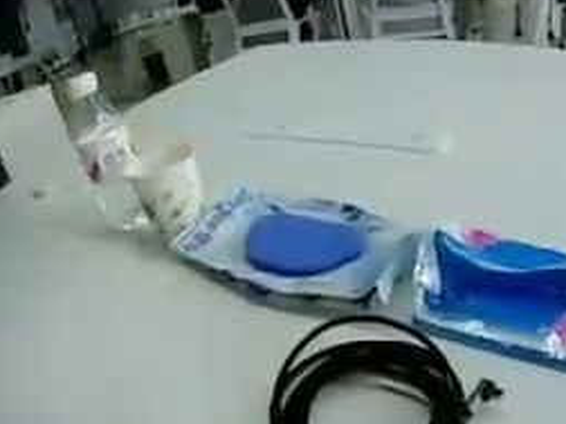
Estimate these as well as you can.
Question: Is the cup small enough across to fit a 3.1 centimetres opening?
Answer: No.

